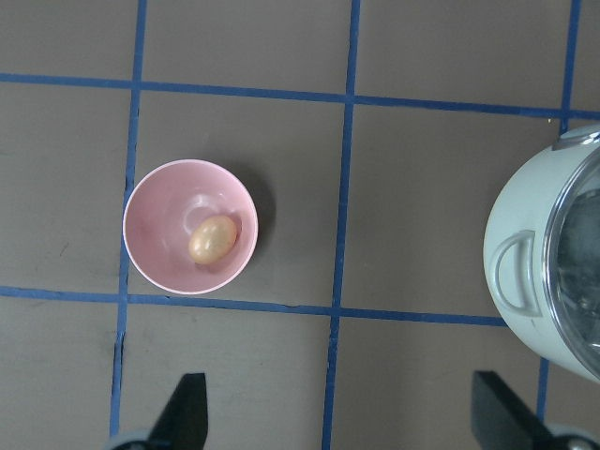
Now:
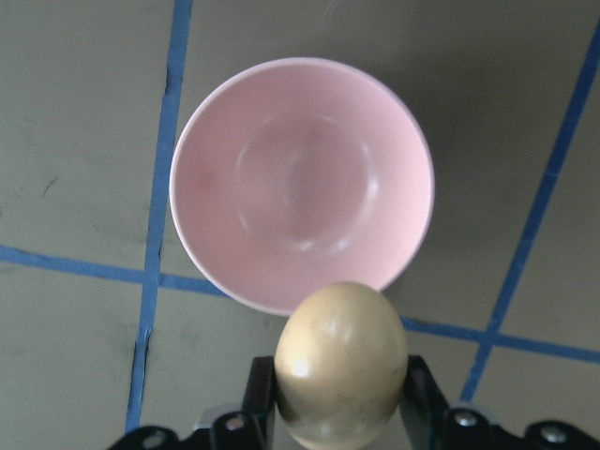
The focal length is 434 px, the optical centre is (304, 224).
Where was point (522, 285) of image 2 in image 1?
[346, 273]
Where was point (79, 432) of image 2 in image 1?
[80, 417]
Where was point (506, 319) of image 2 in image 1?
[342, 297]
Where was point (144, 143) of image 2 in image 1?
[115, 218]
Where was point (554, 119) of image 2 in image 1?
[336, 174]
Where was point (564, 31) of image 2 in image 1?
[328, 130]
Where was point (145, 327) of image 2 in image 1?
[120, 332]
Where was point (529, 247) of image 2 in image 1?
[343, 248]
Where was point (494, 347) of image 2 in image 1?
[341, 318]
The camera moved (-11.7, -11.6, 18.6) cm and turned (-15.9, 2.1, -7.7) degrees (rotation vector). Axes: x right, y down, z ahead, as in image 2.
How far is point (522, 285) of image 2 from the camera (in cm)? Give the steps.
In image 1: (346, 273)
Lens distortion: small
With the camera's turn undone = (346, 273) rotated by (15.9, -2.1, 7.7) degrees = (331, 156)
Shift in x = 331 - 522 = -191 px
Pixels from centre = 331 - 304 = 27 px
Depth = (focal length · move right - pixels from centre · move ahead) / shift = (434 · (-11.7) - 27 · 18.6) / (-191) = (-5077.8 - 502.2) / (-191) = -5580 / (-191) = 29.2 cm
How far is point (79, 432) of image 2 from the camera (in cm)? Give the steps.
In image 1: (80, 417)
Lens distortion: small
With the camera's turn undone = (80, 417) rotated by (15.9, -2.1, 7.7) degrees = (61, 258)
Shift in y = 258 - 432 = -174 px
Pixels from centre = 258 - 224 = 34 px
Depth = (focal length · move down - pixels from centre · move ahead) / shift = (434 · (-11.6) - 34 · 18.6) / (-174) = (-5034.4 - 632.4) / (-174) = -5666.8 / (-174) = 32.6 cm
